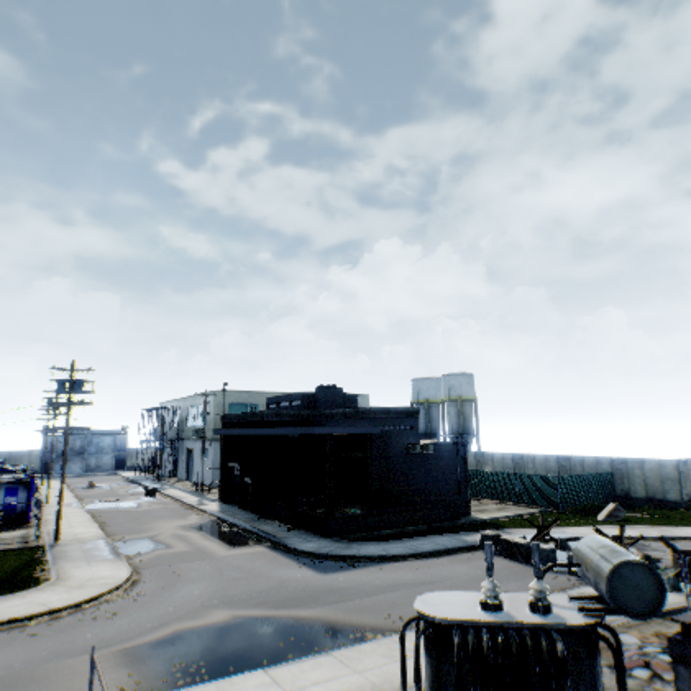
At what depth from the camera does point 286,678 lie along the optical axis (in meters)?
12.7

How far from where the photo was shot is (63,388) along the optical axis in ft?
96.5

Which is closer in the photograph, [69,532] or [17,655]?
[17,655]

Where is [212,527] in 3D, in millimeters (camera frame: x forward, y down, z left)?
(33712, 11595, 8426)

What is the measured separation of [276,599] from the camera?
19.2m

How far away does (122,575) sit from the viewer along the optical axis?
72.3 ft

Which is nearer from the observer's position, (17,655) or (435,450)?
(17,655)

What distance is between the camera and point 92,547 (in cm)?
2744

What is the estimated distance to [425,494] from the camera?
3416 centimetres

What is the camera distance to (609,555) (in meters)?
8.06

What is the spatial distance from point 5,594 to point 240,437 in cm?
2218

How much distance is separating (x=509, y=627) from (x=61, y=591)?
18254 millimetres

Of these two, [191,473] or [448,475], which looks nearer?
[448,475]

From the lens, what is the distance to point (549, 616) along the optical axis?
8099 mm

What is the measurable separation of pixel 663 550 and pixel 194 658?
74.7 feet

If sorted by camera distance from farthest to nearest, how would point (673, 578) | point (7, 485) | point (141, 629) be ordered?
point (7, 485) → point (673, 578) → point (141, 629)

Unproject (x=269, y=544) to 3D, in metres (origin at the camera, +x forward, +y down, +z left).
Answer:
(28.62, 10.72, 4.06)

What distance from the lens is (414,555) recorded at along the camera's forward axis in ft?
82.6

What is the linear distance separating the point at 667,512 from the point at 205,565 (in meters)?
29.4

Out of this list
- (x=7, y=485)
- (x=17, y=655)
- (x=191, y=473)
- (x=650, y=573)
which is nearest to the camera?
(x=650, y=573)

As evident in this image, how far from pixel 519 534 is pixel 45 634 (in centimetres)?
2289

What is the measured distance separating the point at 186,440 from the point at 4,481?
97.0 ft

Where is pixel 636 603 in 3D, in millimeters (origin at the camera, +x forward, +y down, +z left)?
(7601, 3676, -4127)
